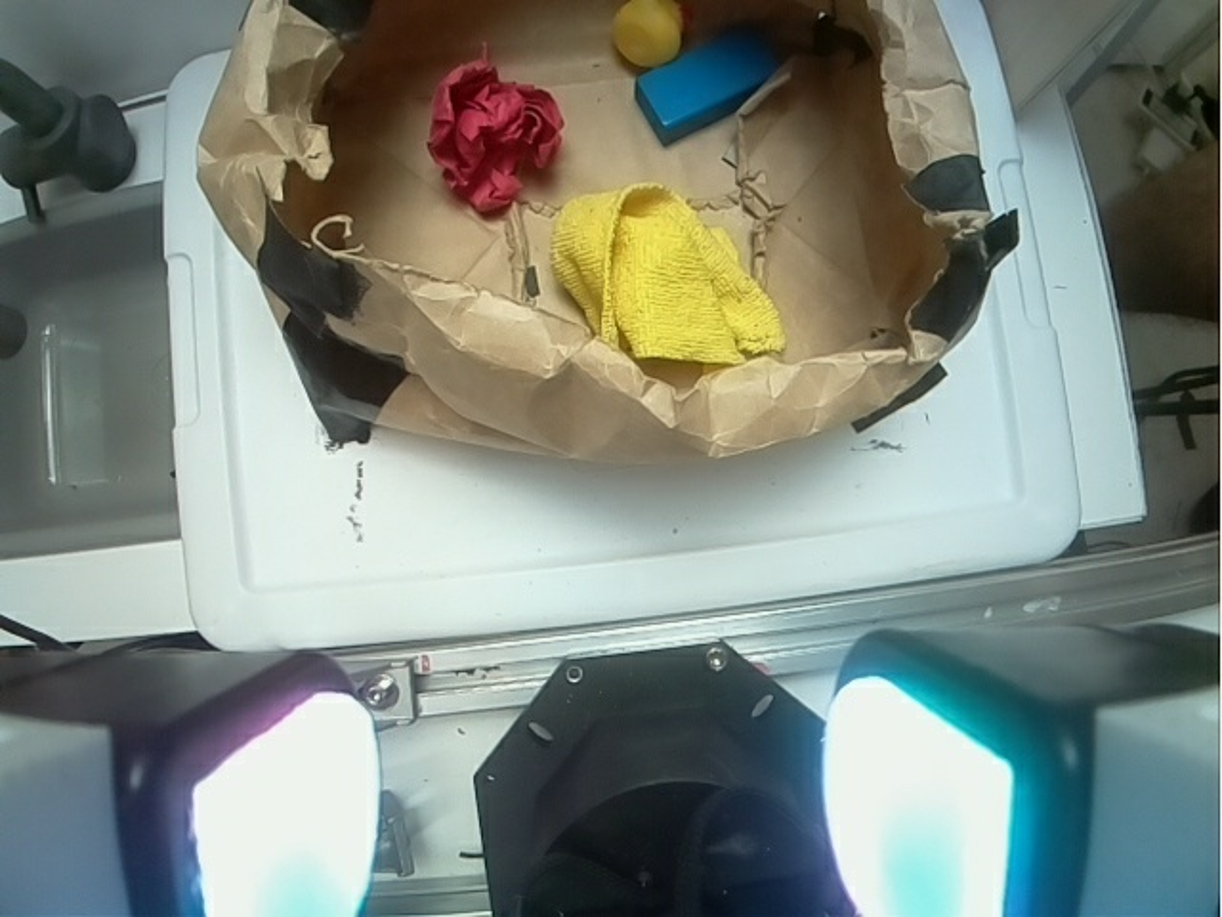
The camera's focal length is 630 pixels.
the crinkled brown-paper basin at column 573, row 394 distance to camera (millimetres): 174
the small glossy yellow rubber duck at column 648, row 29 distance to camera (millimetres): 265
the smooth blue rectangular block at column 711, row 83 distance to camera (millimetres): 276
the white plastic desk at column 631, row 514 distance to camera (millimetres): 283
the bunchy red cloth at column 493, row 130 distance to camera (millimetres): 247
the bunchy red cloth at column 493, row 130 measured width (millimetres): 52
